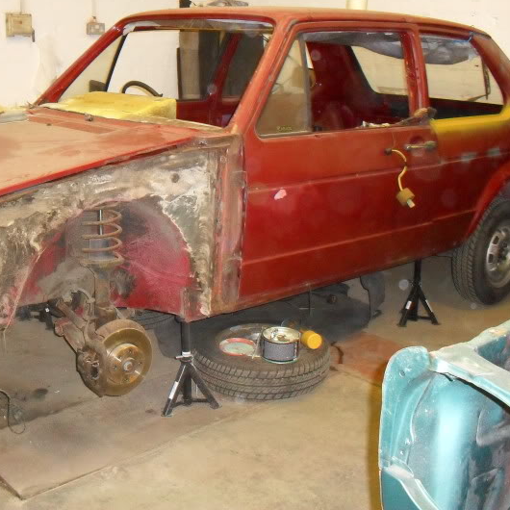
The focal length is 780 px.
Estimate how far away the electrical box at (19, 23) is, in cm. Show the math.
Edges: (5, 24), (32, 24)
Actual span ≈ 19.6 cm
Span in the image = 32 - 5 = 27 px
Depth = focal length × actual span / span in the image = 780 × 19.6 / 27 = 566.2 cm
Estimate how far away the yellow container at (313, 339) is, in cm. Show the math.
Edges: (300, 339), (323, 339)
Actual span ≈ 9.5 cm
Span in the image = 323 - 300 = 23 px
Depth = focal length × actual span / span in the image = 780 × 9.5 / 23 = 322.2 cm
